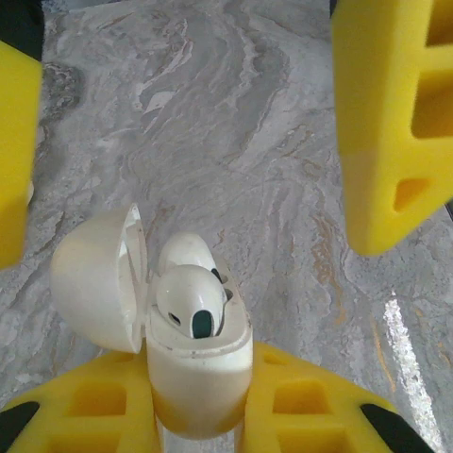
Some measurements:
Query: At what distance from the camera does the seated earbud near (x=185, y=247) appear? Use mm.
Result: about 74 mm
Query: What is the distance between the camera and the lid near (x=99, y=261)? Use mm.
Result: about 60 mm
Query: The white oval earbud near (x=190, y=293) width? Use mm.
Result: about 12 mm
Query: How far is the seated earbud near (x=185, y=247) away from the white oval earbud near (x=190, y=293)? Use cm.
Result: about 1.2 cm
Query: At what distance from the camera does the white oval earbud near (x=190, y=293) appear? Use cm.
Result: about 6.5 cm
